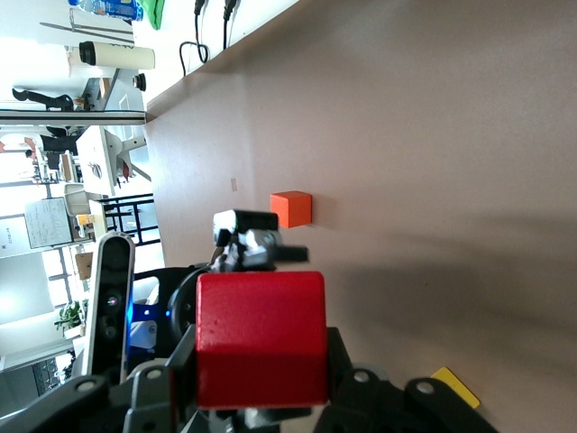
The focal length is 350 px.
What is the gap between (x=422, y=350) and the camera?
437 millimetres

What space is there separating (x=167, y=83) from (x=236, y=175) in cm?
48.9

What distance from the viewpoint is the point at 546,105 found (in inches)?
11.58

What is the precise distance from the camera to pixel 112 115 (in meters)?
1.203

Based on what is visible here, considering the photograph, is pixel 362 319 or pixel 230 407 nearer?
pixel 230 407

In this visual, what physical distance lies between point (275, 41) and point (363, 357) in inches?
20.90

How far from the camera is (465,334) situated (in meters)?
0.386

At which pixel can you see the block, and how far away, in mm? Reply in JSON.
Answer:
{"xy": [261, 337], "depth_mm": 137}

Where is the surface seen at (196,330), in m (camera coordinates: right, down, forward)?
(-0.038, 0.045, 0.139)

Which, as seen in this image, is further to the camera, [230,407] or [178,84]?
[178,84]

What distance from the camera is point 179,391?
0.410 ft

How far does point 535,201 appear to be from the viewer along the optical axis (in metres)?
0.311

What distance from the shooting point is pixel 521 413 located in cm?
35.0

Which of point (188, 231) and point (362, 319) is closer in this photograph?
point (362, 319)

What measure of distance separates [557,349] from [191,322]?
0.325m

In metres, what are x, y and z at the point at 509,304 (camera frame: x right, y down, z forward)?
(0.217, 0.086, 0.343)

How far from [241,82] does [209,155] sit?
9.17 inches

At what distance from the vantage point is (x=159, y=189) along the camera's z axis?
1.282m
